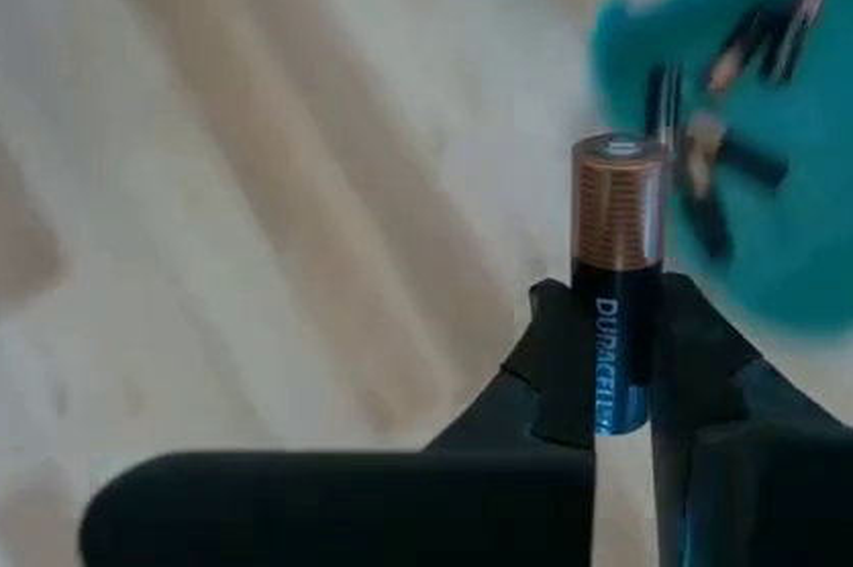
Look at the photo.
Of the right or left border of the picture, which does the black-and-copper battery seen at x=621, y=170 sit nearer to?
=> right
If this photo were cut into a left photo and a right photo, which one, left or right, would the black-and-copper battery seen at x=621, y=170 mostly be missing from?
=> left
